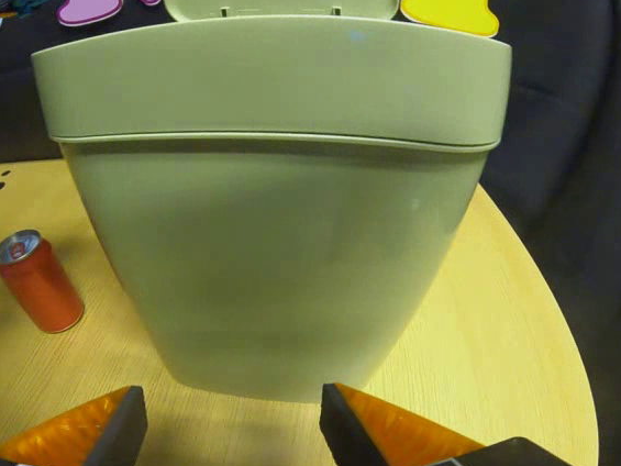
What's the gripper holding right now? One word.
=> Nothing
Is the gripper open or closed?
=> It's open
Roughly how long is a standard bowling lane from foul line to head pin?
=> It's about 18.3 m (60 feet) from the foul line to the head pin.
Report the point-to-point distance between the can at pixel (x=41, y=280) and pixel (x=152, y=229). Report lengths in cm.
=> 20.9
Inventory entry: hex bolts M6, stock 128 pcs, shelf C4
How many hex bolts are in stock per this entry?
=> 128 pcs
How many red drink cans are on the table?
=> There is one red drink can on the table.
